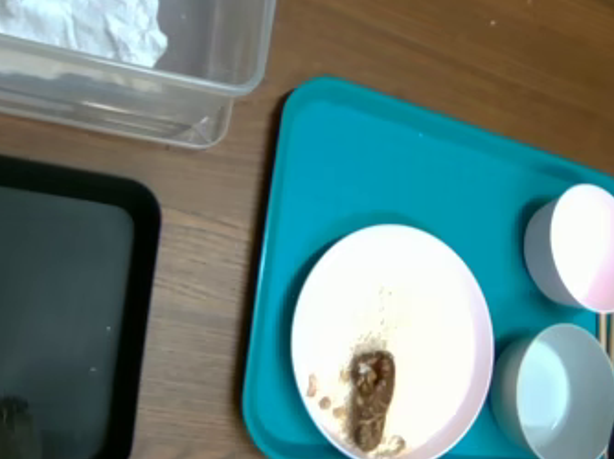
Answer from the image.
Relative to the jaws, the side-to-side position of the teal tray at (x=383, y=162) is 1.9 in to the right.
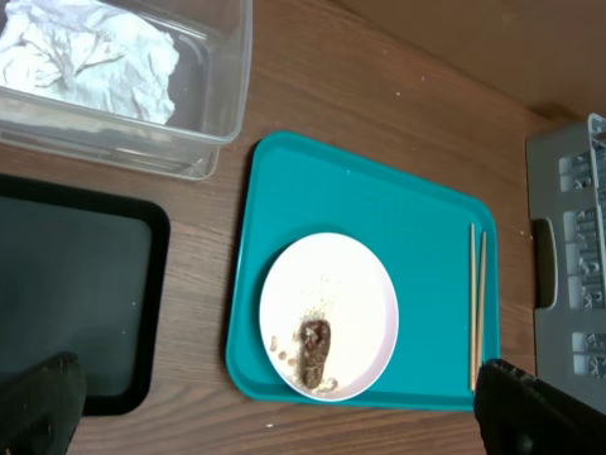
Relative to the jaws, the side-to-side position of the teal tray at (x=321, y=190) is 1.9 in to the right.
